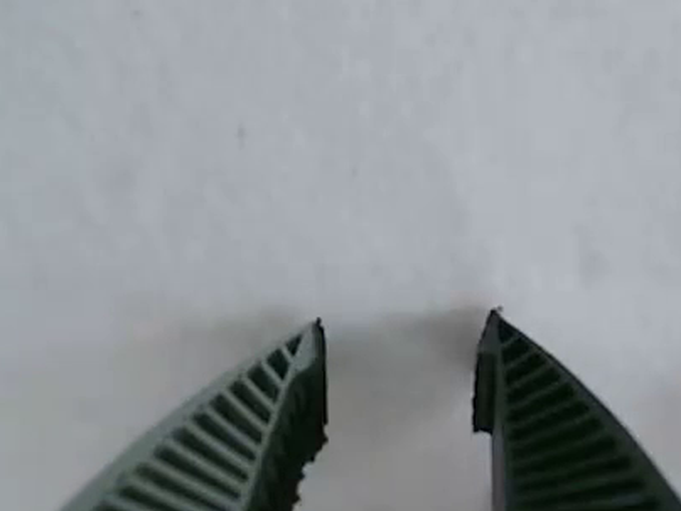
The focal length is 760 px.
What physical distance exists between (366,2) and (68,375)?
8.0cm

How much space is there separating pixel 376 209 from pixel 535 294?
3.1 cm

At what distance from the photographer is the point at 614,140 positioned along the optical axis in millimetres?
123

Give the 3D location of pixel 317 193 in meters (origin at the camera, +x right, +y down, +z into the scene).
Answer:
(-0.004, -0.010, 0.125)

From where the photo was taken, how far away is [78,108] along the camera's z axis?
12.3cm

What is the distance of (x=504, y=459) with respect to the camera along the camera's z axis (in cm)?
9.5

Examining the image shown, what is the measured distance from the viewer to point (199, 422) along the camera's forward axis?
0.095 metres

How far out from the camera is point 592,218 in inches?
4.94

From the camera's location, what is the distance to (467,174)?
124 mm

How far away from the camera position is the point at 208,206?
0.126 meters

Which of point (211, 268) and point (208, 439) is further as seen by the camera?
point (211, 268)

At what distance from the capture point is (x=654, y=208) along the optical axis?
125 mm

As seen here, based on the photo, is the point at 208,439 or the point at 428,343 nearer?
the point at 208,439

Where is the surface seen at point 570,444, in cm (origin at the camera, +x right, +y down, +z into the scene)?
(2.9, 2.3, 9.5)

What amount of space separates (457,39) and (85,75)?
60 millimetres

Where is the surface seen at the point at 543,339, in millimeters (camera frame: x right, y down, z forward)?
(35, 14, 130)

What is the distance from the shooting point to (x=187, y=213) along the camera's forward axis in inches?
4.99

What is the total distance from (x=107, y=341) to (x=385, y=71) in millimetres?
65

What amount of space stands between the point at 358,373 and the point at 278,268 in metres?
0.023

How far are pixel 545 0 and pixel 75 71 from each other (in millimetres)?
76
